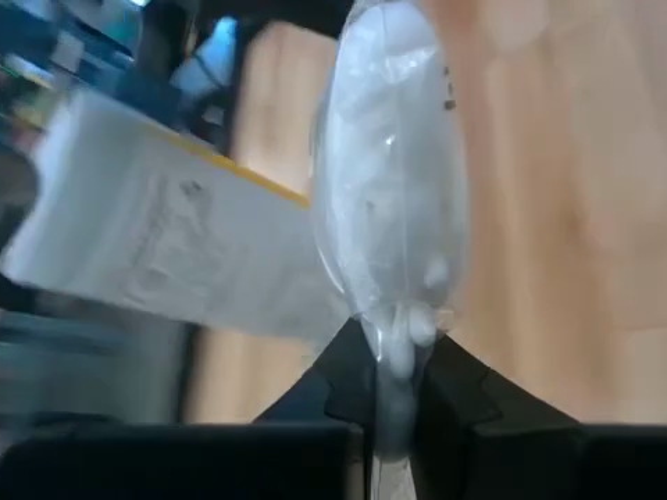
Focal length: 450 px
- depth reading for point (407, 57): 9.1 centimeters
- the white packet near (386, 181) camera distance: 8.9 centimeters
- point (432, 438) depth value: 7.1 centimeters
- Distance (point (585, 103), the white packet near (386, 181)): 22.3 centimeters
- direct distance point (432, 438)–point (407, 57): 7.2 centimeters
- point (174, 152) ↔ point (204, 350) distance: 34.9 centimeters
